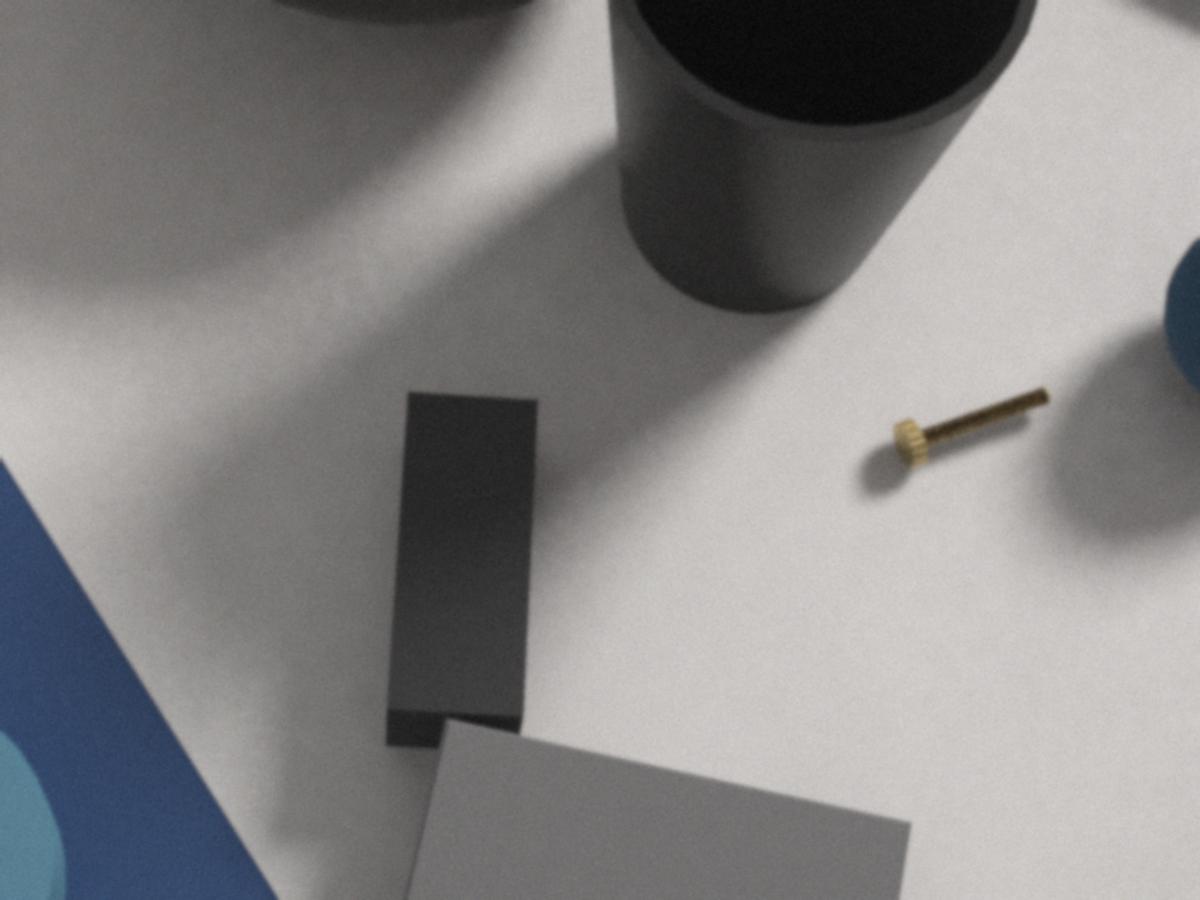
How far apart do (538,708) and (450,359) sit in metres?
0.076

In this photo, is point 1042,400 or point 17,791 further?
point 1042,400

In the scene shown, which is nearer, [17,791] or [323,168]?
[17,791]

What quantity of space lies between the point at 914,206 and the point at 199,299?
15.1 cm

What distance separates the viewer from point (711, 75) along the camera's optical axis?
0.550m

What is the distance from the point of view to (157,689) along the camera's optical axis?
0.499 metres

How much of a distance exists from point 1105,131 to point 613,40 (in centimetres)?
13.9

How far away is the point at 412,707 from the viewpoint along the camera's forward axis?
476mm

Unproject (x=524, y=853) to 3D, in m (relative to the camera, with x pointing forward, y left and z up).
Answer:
(0.464, 0.013, -0.072)

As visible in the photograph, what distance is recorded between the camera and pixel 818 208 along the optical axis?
0.480 meters

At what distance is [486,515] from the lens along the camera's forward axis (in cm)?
49.1

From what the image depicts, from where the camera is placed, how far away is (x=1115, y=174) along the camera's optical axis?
1.837 ft

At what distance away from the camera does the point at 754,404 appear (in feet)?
1.747

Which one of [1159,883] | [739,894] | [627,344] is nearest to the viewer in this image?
[739,894]

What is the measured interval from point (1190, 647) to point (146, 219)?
0.229 meters

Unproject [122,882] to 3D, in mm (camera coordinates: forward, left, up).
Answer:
(485, 89, -81)

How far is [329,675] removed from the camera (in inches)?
19.81
